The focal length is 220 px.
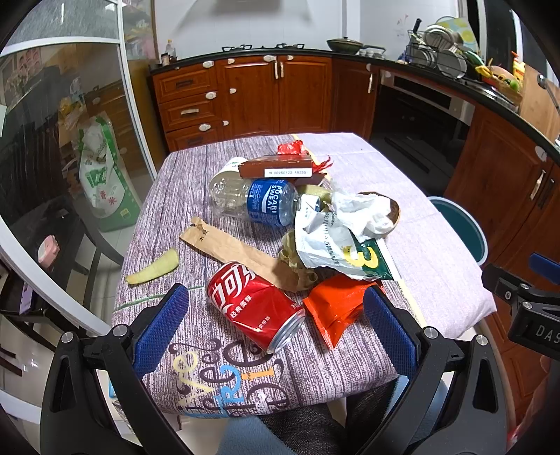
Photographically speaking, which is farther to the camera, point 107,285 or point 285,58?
point 285,58

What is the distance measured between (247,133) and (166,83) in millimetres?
686

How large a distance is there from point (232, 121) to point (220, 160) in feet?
3.39

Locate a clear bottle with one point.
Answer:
(256, 199)

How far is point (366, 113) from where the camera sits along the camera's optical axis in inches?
41.17

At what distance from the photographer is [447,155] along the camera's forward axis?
614 millimetres

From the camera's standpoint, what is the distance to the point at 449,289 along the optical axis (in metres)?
0.23

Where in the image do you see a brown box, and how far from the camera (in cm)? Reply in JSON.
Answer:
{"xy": [280, 168], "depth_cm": 27.5}

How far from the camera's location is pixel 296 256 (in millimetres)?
223

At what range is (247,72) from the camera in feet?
3.64

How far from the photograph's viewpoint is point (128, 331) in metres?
0.06

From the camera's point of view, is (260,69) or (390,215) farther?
(260,69)

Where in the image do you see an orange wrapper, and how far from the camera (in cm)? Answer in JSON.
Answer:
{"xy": [336, 308], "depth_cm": 19.1}

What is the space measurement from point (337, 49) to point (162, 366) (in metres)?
2.00

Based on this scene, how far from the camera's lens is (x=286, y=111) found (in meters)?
1.37

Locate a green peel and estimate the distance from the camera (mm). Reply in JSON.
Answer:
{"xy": [153, 268], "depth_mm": 268}

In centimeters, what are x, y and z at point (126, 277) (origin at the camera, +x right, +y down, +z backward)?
(-21.5, 7.3, -25.6)

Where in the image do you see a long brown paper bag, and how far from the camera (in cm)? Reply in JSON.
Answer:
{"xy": [237, 250], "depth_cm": 28.0}

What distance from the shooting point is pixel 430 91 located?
570mm

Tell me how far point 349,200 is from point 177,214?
0.28 meters

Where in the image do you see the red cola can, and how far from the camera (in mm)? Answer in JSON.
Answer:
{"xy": [254, 306], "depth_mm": 186}

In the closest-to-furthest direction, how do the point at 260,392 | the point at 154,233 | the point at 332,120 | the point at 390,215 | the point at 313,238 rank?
the point at 260,392 → the point at 313,238 → the point at 390,215 → the point at 154,233 → the point at 332,120

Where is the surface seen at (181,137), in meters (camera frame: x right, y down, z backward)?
(-0.633, -0.619, -1.298)
